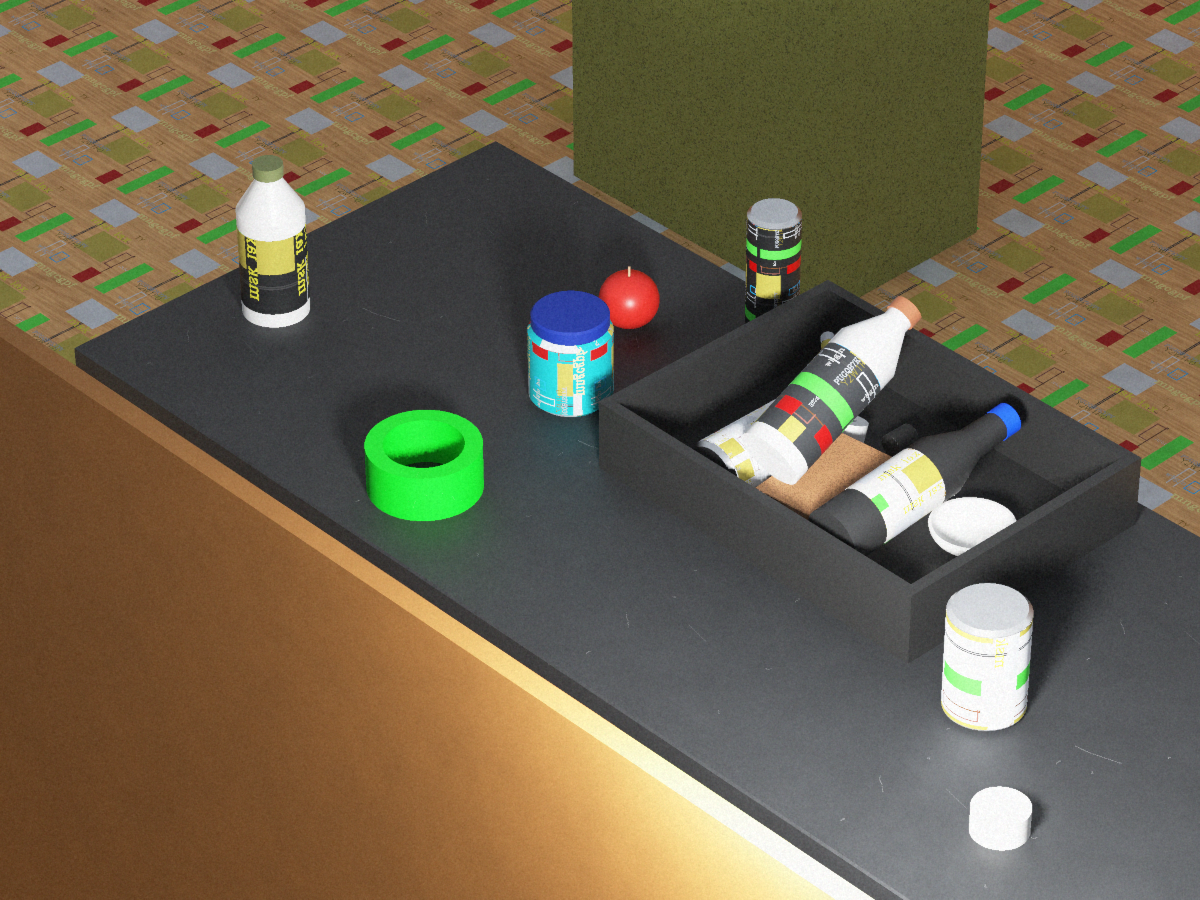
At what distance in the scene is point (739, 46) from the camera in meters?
5.674

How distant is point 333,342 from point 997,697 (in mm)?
849

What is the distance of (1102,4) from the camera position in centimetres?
648.4

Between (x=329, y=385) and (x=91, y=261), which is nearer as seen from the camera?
(x=329, y=385)

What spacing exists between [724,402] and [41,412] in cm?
71.1

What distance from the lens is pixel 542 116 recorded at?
6.221m

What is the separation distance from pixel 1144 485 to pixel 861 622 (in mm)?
1833

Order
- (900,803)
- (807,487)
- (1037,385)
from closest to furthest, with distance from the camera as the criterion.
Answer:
1. (900,803)
2. (807,487)
3. (1037,385)

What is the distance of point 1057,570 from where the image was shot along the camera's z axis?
3.774m

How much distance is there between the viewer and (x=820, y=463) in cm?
383.7

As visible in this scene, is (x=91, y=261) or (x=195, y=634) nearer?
(x=195, y=634)

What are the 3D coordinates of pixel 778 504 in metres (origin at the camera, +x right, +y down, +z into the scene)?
(0.159, 0.049, 3.734)

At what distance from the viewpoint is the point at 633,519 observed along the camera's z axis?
384.2 cm

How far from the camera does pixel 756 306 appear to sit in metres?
4.059

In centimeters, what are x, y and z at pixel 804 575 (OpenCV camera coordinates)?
(18.2, 11.2, 373.2)

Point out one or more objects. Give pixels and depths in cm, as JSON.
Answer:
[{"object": "cylinder", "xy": [899, 439], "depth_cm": 390.1}, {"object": "bottle", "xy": [912, 482], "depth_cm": 374.4}]

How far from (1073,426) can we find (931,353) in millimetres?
176

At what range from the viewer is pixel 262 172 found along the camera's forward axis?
13.183 ft
